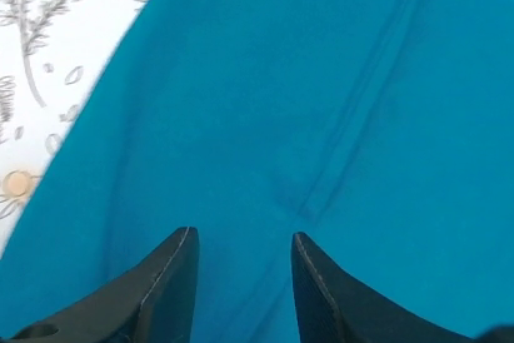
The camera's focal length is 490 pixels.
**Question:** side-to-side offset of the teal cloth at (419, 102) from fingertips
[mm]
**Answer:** right by 79 mm

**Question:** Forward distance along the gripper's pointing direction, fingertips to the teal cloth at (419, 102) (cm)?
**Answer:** 8.6 cm

